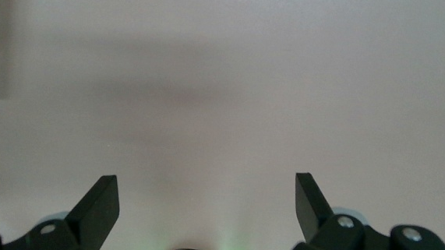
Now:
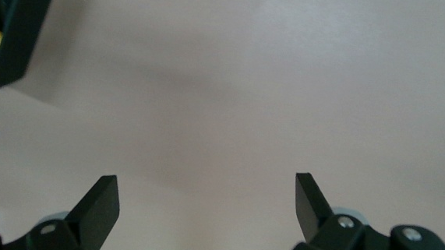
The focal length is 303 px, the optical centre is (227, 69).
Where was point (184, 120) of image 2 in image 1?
[128, 85]
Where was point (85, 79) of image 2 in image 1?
[31, 69]
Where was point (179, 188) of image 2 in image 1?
[142, 150]
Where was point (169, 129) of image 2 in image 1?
[117, 97]
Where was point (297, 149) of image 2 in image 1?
[237, 88]
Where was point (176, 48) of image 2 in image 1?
[102, 21]
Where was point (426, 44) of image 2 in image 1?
out of view
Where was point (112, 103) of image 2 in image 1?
[61, 85]
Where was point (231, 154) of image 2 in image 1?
[179, 107]
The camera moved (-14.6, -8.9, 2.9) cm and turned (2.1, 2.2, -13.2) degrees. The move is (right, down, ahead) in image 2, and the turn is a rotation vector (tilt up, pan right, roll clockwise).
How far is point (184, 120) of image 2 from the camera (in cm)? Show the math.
In image 1: (128, 85)
Lens distortion: small
Corrected for the turn = (128, 85) rotated by (-2.1, -2.2, 13.2) degrees = (113, 72)
Parallax in x = 113 - 184 = -71 px
Pixels from centre = 113 - 227 = -114 px
Depth = (focal length × move right - pixels from centre × move ahead) / parallax = (303 × (-14.6) - (-114) × 2.9) / (-71) = (-4423.8 - (-330.6)) / (-71) = -4093.2 / (-71) = 57.7 cm
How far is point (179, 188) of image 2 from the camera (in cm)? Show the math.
In image 1: (142, 150)
Lens distortion: small
Corrected for the turn = (142, 150) rotated by (-2.1, -2.2, 13.2) degrees = (111, 140)
Parallax in x = 111 - 179 = -68 px
Pixels from centre = 111 - 227 = -116 px
Depth = (focal length × move right - pixels from centre × move ahead) / parallax = (303 × (-14.6) - (-116) × 2.9) / (-68) = (-4423.8 - (-336.4)) / (-68) = -4087.4 / (-68) = 60.1 cm
